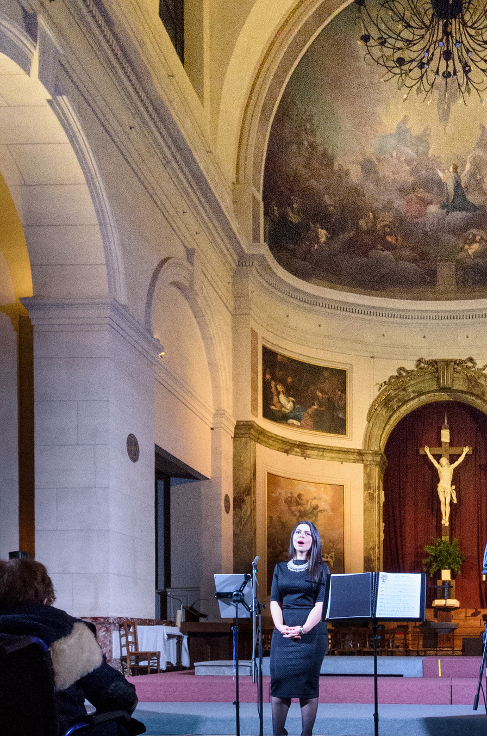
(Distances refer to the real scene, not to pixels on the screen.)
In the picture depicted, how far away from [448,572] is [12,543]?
11.9 m

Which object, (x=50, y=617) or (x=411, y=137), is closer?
(x=50, y=617)

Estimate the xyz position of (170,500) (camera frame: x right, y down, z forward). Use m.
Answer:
(-1.22, 2.20, 18.59)

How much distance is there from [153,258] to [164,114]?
1.78 m

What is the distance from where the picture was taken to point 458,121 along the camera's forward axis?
22.1m

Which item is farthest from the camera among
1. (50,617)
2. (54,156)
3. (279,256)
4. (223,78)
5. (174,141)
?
(279,256)

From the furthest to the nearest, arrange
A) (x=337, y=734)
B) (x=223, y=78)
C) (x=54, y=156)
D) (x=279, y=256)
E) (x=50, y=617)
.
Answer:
1. (x=279, y=256)
2. (x=223, y=78)
3. (x=54, y=156)
4. (x=337, y=734)
5. (x=50, y=617)

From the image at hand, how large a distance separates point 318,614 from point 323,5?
51.6 feet

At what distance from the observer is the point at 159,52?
1349 centimetres

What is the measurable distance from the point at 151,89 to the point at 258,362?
26.4 ft

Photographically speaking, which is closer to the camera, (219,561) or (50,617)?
(50,617)

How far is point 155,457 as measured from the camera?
16.1 metres

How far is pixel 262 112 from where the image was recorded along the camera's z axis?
20.0 m

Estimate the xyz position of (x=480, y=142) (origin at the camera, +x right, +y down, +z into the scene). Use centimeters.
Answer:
(472, -449, 2203)

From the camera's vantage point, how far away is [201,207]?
16.7m

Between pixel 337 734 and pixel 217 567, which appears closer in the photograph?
pixel 337 734

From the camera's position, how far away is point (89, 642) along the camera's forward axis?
3.59 meters

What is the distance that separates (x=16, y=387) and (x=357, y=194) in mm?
11487

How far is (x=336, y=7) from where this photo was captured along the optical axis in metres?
20.1

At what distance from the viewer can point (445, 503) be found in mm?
23296

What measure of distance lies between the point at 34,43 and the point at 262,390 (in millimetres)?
11615

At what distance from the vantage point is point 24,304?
39.4 ft

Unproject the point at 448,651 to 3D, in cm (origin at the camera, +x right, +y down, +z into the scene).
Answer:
(364, 504, 1971)
